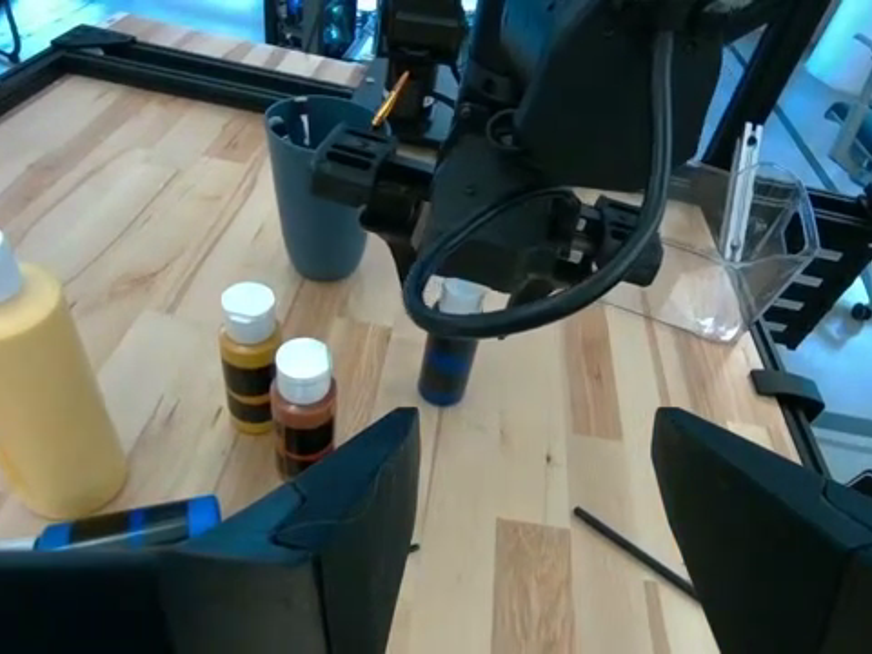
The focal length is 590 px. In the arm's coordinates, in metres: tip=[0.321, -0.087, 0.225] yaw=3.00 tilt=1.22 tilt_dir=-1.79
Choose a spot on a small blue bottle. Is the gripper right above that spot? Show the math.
Small blue bottle: pixel (444, 364)
Where the gripper would land: below the image
Error right in the image ≈ -0.002 m
Error up in the image ≈ 0.203 m
Image right, in the arm's axes = (cos(yaw), sin(yaw)) = (cos(3.00), sin(3.00)) = (-0.990, 0.141)
Image up, in the arm's axes = (-sin(yaw), cos(yaw)) = (-0.141, -0.990)
Move = error right * image right + error up * image up = -0.002 * (-0.990, 0.141) + 0.203 * (-0.141, -0.990) = (-0.027, -0.201) m
Goal = tip + move = (0.321, -0.087) + (-0.027, -0.201) = (0.294, -0.288) m
Length of the move = sqrt((-0.027)^2 + (-0.201)^2) = 0.203 m
Lined up (within 0.02 m)? 0.203 >= 0.02, so no
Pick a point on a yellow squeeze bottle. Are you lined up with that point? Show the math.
Yellow squeeze bottle: pixel (11, 393)
Where the gripper would land: below the image
Error right in the image ≈ -0.182 m
Error up in the image ≈ 0.092 m
Image right, in the arm's axes = (cos(yaw), sin(yaw)) = (cos(3.00), sin(3.00)) = (-0.990, 0.141)
Image up, in the arm's axes = (-sin(yaw), cos(yaw)) = (-0.141, -0.990)
Move = error right * image right + error up * image up = -0.182 * (-0.990, 0.141) + 0.092 * (-0.141, -0.990) = (0.167, -0.117) m
Goal = tip + move = (0.321, -0.087) + (0.167, -0.117) = (0.488, -0.204) m
Length of the move = sqrt(0.167^2 + (-0.117)^2) = 0.204 m
Lined up (within 0.02 m)? 0.204 >= 0.02, so no
